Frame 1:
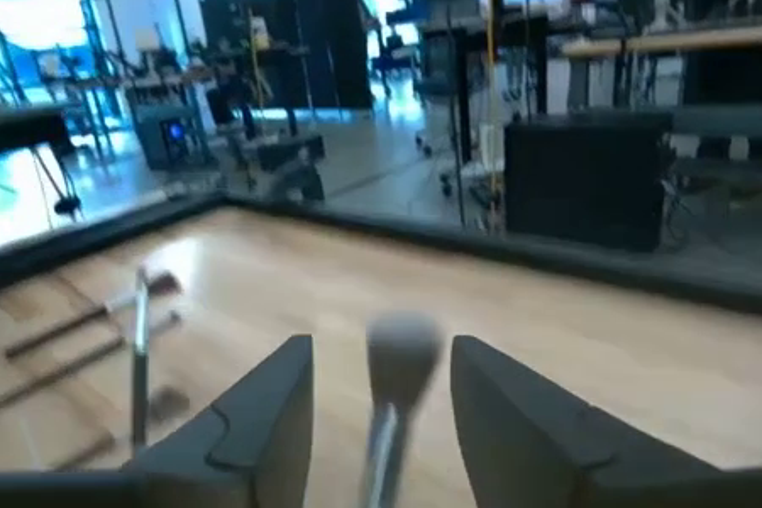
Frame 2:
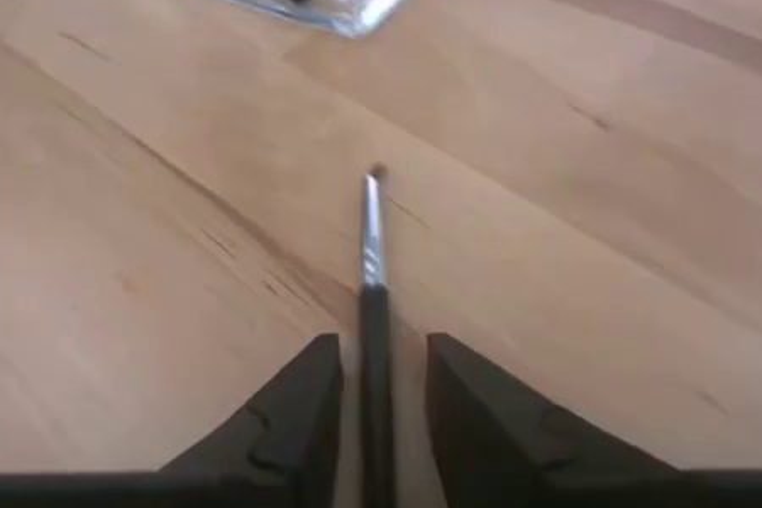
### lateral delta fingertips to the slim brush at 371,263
Left 0.3 centimetres

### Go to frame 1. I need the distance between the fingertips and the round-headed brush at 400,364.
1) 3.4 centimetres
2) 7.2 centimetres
1)

